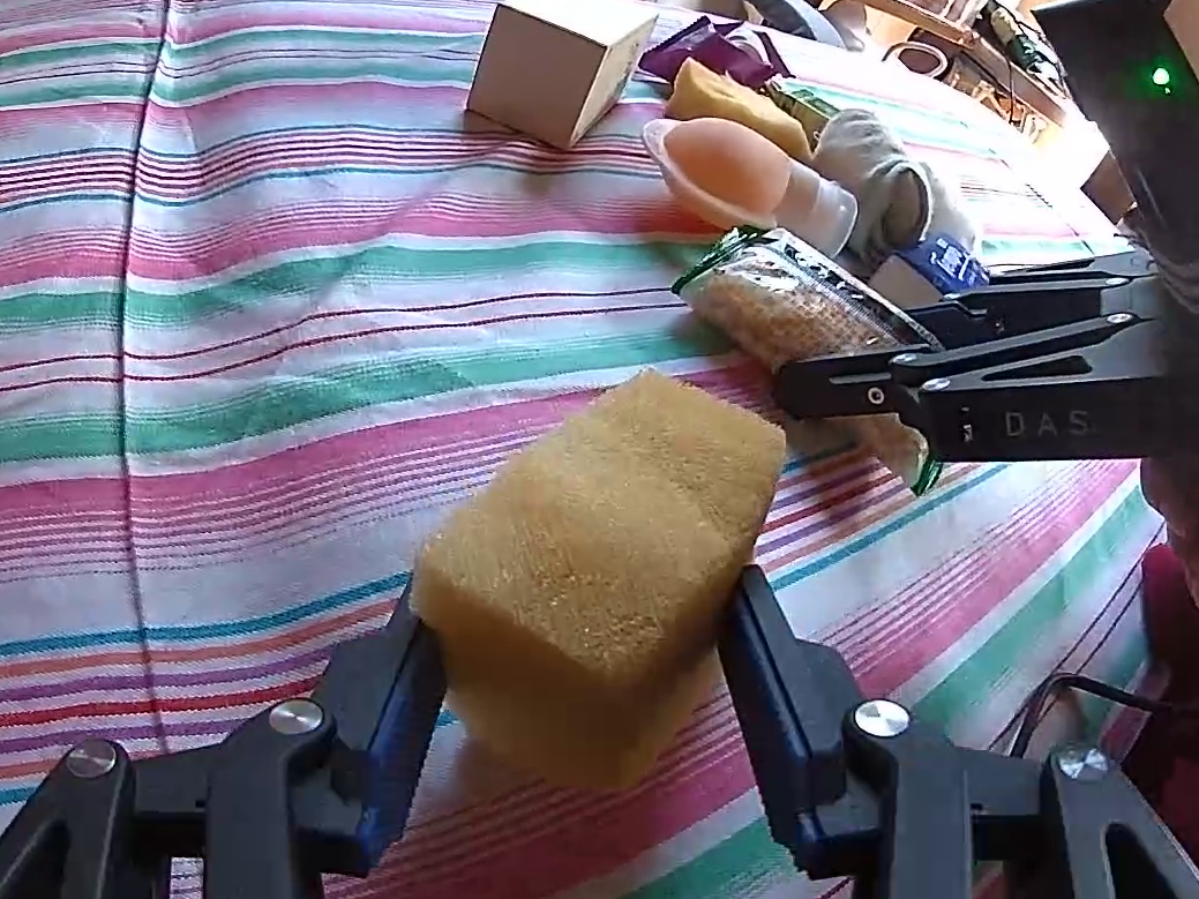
the depth move for the yellow sponge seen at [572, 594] to reach the white box seen at [559, 52], relative to the camera, is farther
The way the white box seen at [559, 52] must go, vertically in the frame, to land at the yellow sponge is down.
